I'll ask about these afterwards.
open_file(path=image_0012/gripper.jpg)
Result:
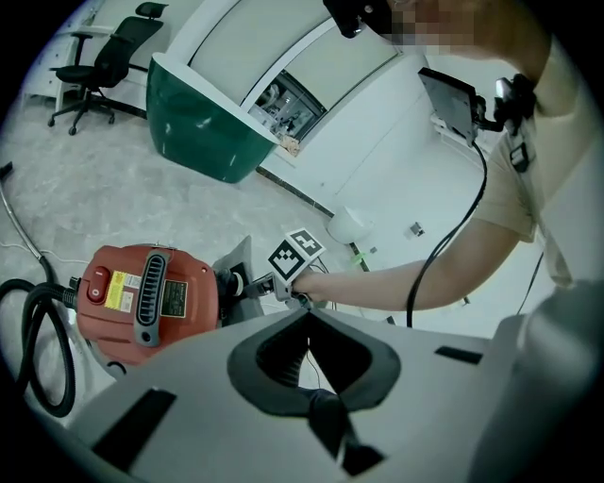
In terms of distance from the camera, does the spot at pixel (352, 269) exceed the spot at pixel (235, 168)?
yes

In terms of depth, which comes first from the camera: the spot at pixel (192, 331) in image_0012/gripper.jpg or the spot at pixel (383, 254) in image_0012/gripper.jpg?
spot at pixel (192, 331) in image_0012/gripper.jpg

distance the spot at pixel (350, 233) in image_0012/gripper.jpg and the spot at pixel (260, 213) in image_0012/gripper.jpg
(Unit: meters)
1.35

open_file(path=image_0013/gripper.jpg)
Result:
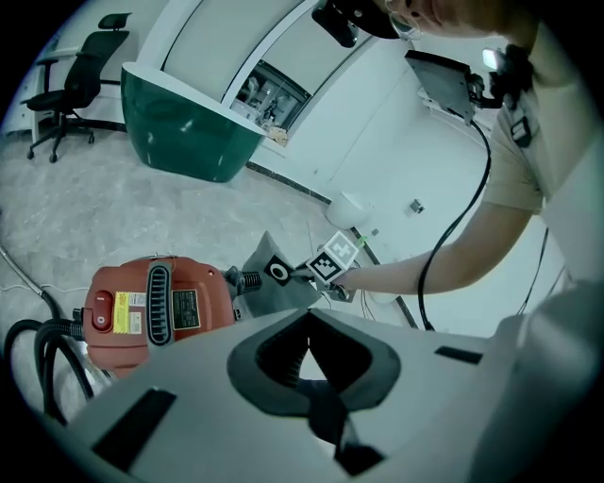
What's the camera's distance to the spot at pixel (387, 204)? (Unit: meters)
2.03

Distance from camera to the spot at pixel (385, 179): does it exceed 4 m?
no

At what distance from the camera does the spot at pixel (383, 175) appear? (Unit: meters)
2.08

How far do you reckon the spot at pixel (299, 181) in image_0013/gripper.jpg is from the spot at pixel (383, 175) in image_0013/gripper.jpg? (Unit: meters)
1.39

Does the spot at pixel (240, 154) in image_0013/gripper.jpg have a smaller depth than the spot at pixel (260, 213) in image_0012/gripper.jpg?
yes

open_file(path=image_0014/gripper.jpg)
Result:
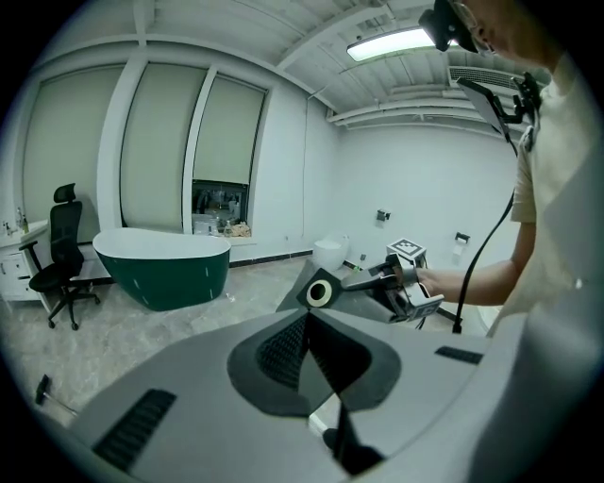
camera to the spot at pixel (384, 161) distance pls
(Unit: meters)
1.87

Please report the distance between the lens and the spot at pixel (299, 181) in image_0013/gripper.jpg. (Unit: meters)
2.03

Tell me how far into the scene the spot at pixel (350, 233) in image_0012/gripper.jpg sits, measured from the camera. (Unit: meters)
2.04

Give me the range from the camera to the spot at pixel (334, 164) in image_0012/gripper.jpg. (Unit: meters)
1.87

